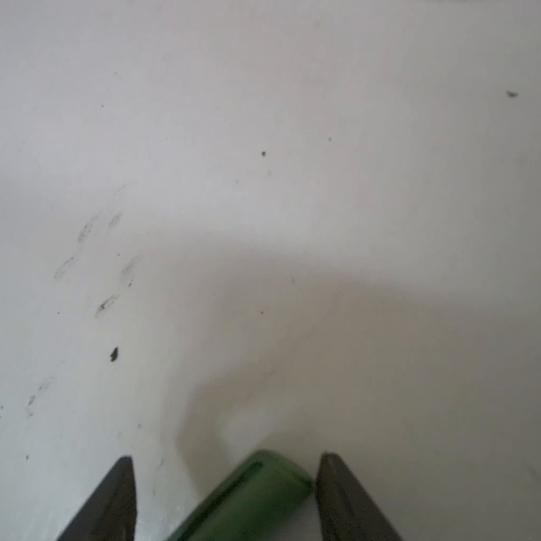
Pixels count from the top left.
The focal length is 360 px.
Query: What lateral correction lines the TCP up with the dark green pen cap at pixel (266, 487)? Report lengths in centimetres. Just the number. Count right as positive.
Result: 1.1
